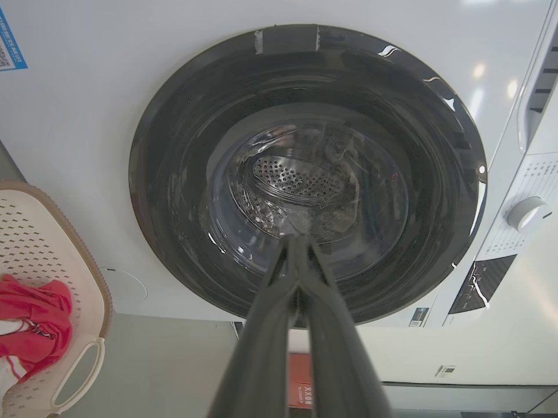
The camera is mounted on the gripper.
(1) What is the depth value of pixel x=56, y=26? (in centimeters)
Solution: 31.0cm.
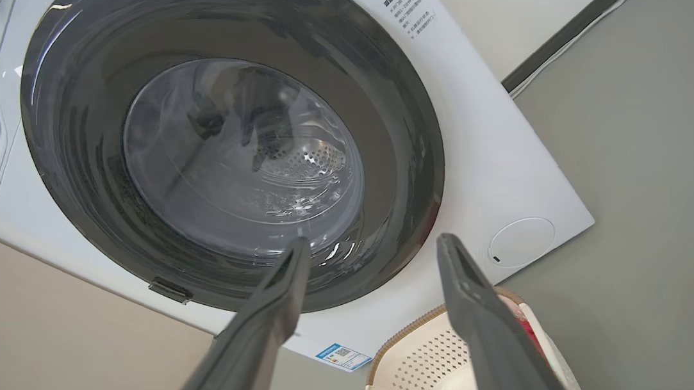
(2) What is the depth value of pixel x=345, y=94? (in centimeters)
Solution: 30.3cm.
